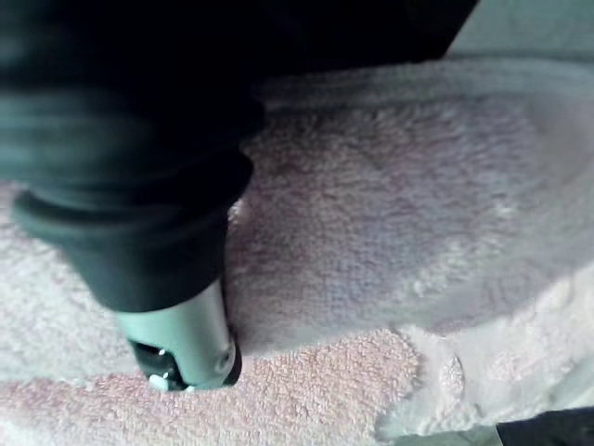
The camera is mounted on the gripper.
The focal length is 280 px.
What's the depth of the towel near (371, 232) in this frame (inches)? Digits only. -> 4.0
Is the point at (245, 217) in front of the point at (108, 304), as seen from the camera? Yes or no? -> no
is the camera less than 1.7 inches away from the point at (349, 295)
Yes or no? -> no
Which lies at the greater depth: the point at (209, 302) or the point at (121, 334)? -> point at (121, 334)
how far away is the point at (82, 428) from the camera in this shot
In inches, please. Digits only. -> 4.9
